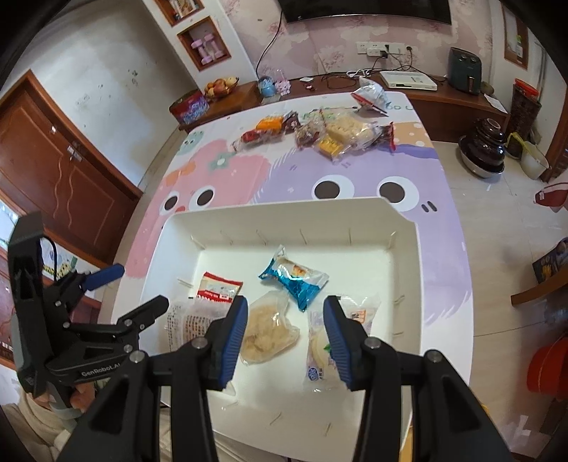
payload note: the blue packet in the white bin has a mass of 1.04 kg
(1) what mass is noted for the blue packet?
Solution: 1.04 kg
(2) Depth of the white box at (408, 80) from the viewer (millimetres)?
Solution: 850
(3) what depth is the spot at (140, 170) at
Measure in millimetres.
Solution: 1902
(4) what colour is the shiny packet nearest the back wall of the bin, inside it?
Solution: That packet is blue.
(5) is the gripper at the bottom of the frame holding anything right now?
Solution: No, its black fingers are open and not holding anything.
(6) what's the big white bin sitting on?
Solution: It's sitting on a table with a colourful cartoon-eyed cover.
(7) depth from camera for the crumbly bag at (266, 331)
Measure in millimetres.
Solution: 226
